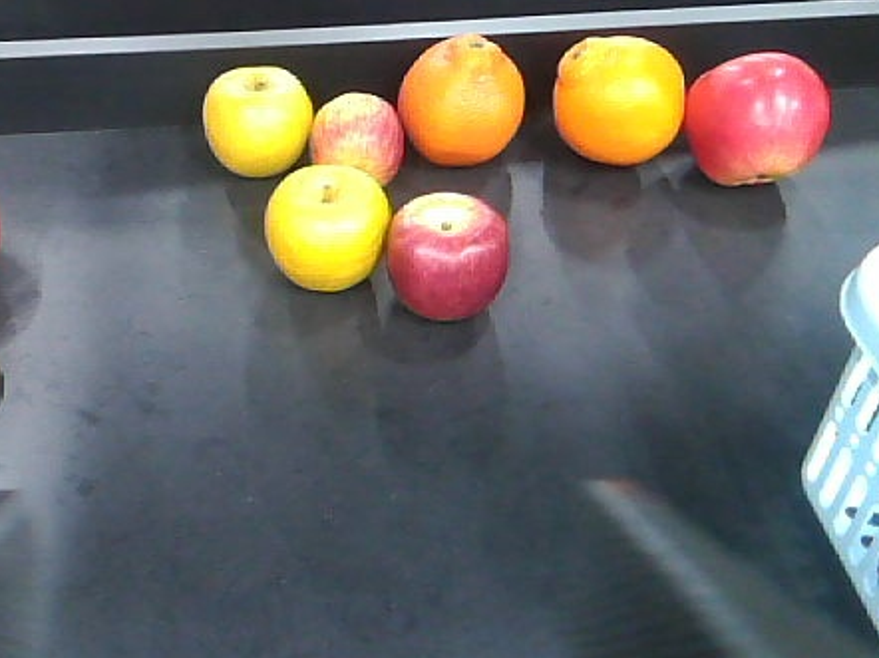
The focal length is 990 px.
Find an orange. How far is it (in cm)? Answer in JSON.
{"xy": [460, 104], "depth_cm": 69.7}
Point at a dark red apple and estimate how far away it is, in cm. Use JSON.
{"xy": [756, 118], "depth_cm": 67.1}
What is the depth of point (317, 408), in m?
0.580
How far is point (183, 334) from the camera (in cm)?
62.3
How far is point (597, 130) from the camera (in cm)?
70.3
